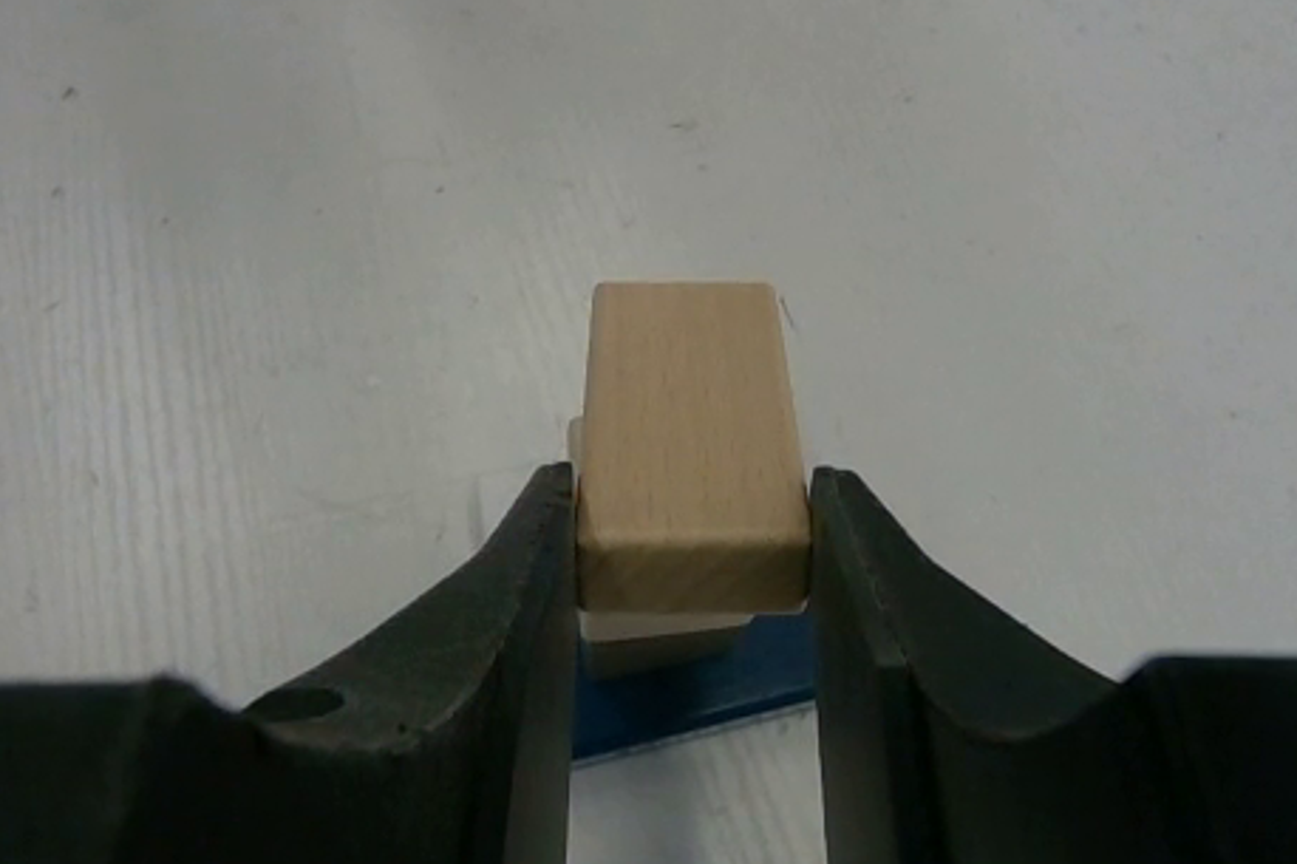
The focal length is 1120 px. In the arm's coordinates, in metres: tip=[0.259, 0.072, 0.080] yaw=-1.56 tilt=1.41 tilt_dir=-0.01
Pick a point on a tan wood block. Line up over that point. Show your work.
Tan wood block: at (692, 432)
Spot straight below the gripper: (706, 469)
Offset right in the picture ≈ -0.002 m
Offset up in the picture ≈ 0.005 m
Picture right, in the arm's axes = (cos(yaw), sin(yaw)) = (cos(-1.56), sin(-1.56)) = (0.011, -1.000)
Picture up, in the arm's axes = (-sin(yaw), cos(yaw)) = (1.000, 0.011)
Move = offset right × picture right + offset up × picture up = -0.002 × (0.011, -1.000) + 0.005 × (1.000, 0.011) = (0.005, 0.002) m
New position = tip + move = (0.259, 0.072) + (0.005, 0.002) = (0.264, 0.074) m
Length of the move = √(0.005² + 0.002²) = 0.005 m
Lined up before moving (within 0.02 m)? 0.005 < 0.02, so yes
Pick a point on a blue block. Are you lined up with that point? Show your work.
Blue block: at (712, 701)
Spot straight below the gripper: (706, 469)
Offset right in the picture ≈ 0.011 m
Offset up in the picture ≈ -0.012 m
Picture right, in the arm's axes = (cos(yaw), sin(yaw)) = (cos(-1.56), sin(-1.56)) = (0.011, -1.000)
Picture up, in the arm's axes = (-sin(yaw), cos(yaw)) = (1.000, 0.011)
Move = offset right × picture right + offset up × picture up = 0.011 × (0.011, -1.000) + (-0.012) × (1.000, 0.011) = (-0.012, -0.011) m
New position = tip + move = (0.259, 0.072) + (-0.012, -0.011) = (0.247, 0.061) m
Length of the move = √((-0.012)² + (-0.011)²) = 0.016 m
Lined up (within 0.02 m)? 0.016 < 0.02, so yes
